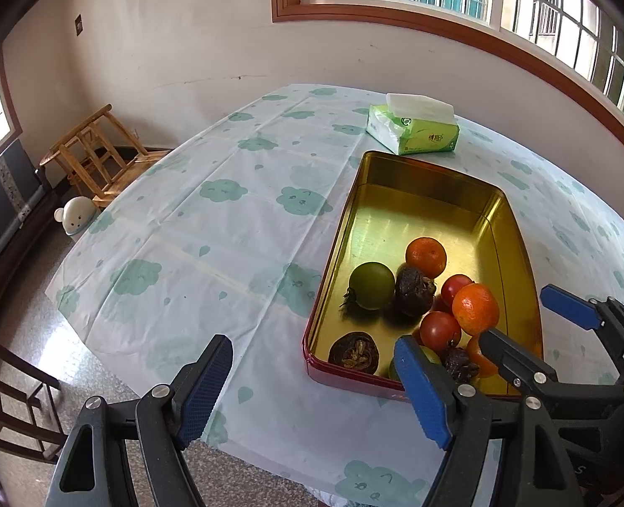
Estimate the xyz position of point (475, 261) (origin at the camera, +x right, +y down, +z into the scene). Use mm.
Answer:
(173, 5, 233)

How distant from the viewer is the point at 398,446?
13.4 centimetres

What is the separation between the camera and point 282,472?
12.7cm

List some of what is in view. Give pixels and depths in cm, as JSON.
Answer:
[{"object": "wooden chair", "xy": [125, 176], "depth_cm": 97.0}, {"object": "table", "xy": [215, 245], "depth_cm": 24.7}, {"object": "green tissue pack", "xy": [415, 126], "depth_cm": 32.8}]

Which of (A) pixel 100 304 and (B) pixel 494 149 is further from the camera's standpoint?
(B) pixel 494 149

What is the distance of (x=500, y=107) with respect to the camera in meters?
0.570

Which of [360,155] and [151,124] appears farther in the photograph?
[151,124]

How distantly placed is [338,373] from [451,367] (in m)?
0.076

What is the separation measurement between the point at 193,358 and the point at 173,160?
0.337 m

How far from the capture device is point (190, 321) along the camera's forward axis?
0.195 metres

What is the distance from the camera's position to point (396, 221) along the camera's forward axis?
265mm

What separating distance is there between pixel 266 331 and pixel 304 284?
52mm

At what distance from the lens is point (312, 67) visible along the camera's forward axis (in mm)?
773

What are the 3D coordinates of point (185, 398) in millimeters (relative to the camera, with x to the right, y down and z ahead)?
(-40, 45, 65)

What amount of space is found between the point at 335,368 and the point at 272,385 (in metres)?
0.063

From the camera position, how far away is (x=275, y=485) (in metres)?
0.511

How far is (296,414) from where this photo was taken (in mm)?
152

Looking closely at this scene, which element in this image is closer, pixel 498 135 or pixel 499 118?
pixel 498 135
